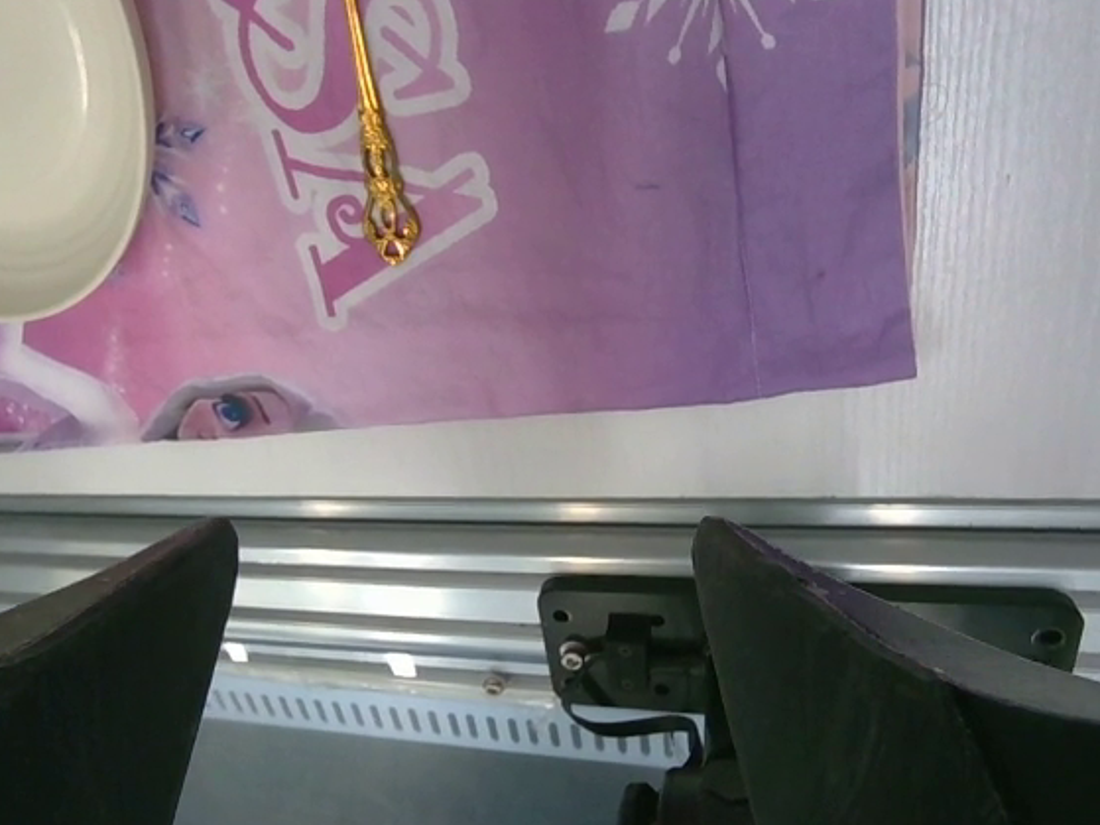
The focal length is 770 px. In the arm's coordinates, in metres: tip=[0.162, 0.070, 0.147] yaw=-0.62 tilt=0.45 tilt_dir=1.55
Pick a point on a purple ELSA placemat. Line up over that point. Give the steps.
Purple ELSA placemat: pixel (654, 138)
Spot straight below the gripper: (570, 296)
Gap right in the image ≈ 0.022 m
Gap up in the image ≈ 0.054 m
Image right, in the arm's axes = (cos(yaw), sin(yaw)) = (cos(-0.62), sin(-0.62)) = (0.814, -0.581)
Image up, in the arm's axes = (-sin(yaw), cos(yaw)) = (0.581, 0.814)
Move = gap right × image right + gap up × image up = 0.022 × (0.814, -0.581) + 0.054 × (0.581, 0.814) = (0.049, 0.031) m
New position = tip + move = (0.162, 0.070) + (0.049, 0.031) = (0.211, 0.101) m
Length of the move = √(0.049² + 0.031²) = 0.058 m
Lined up already (within 0.02 m)? 0.058 ≥ 0.02, so no
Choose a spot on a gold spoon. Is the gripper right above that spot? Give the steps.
Gold spoon: pixel (392, 223)
Spot straight below the gripper: (570, 296)
Gap right in the image ≈ -0.063 m
Gap up in the image ≈ 0.020 m
Image right, in the arm's axes = (cos(yaw), sin(yaw)) = (cos(-0.62), sin(-0.62)) = (0.814, -0.581)
Image up, in the arm's axes = (-sin(yaw), cos(yaw)) = (0.581, 0.814)
Move = gap right × image right + gap up × image up = -0.063 × (0.814, -0.581) + 0.020 × (0.581, 0.814) = (-0.040, 0.053) m
New position = tip + move = (0.162, 0.070) + (-0.040, 0.053) = (0.122, 0.123) m
Length of the move = √((-0.040)² + 0.053²) = 0.066 m
Lined up (within 0.02 m)? 0.066 ≥ 0.02, so no
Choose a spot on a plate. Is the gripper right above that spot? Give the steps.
Plate: pixel (2, 109)
Spot straight below the gripper: (570, 296)
Gap right in the image ≈ -0.212 m
Gap up in the image ≈ 0.053 m
Image right, in the arm's axes = (cos(yaw), sin(yaw)) = (cos(-0.62), sin(-0.62)) = (0.814, -0.581)
Image up, in the arm's axes = (-sin(yaw), cos(yaw)) = (0.581, 0.814)
Move = gap right × image right + gap up × image up = -0.212 × (0.814, -0.581) + 0.053 × (0.581, 0.814) = (-0.142, 0.166) m
New position = tip + move = (0.162, 0.070) + (-0.142, 0.166) = (0.020, 0.236) m
Length of the move = √((-0.142)² + 0.166²) = 0.218 m
Lined up (within 0.02 m)? 0.218 ≥ 0.02, so no
